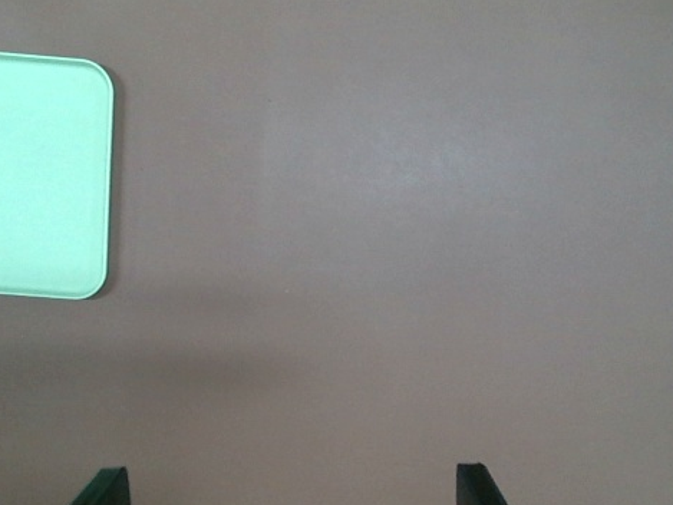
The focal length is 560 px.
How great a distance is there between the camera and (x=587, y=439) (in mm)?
662

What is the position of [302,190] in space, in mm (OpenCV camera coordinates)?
(-39, -70, 631)

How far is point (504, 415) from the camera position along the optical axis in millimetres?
656

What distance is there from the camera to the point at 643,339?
656 millimetres

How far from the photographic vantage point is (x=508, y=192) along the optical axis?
63.9cm

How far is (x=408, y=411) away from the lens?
0.65m

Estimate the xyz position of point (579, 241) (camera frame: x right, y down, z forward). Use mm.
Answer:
(281, -12, 646)

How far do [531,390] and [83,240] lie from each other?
548 millimetres

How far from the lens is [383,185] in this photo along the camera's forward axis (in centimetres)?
63.4

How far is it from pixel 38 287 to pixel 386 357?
408mm

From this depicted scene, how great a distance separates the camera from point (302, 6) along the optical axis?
0.62 metres

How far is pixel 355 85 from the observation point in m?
0.63

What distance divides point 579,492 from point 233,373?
44.4 cm

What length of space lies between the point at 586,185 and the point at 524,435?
0.994 feet

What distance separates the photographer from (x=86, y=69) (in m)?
0.61

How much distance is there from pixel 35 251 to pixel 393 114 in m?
0.43

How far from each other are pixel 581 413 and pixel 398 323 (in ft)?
0.82

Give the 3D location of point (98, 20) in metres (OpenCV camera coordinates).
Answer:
(-0.262, -0.254, 0.611)
